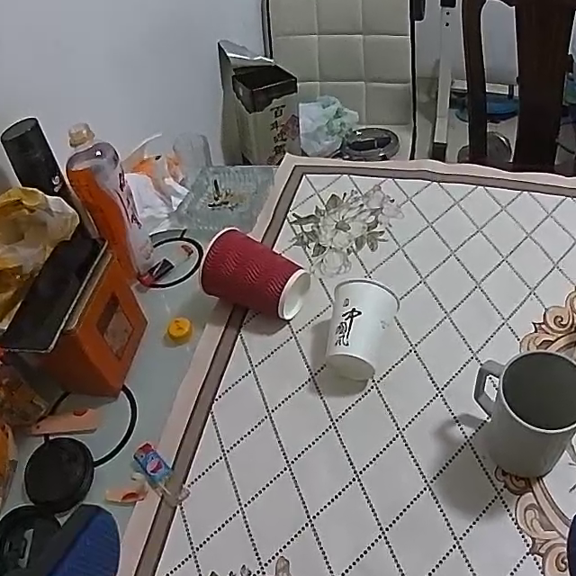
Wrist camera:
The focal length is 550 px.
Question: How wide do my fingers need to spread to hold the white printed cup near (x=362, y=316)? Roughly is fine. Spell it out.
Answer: six centimetres

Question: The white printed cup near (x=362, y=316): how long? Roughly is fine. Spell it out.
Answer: eleven centimetres

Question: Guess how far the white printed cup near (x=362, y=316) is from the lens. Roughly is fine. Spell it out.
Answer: fifty-seven centimetres

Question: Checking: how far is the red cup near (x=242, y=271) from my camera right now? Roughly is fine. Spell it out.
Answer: sixty-two centimetres

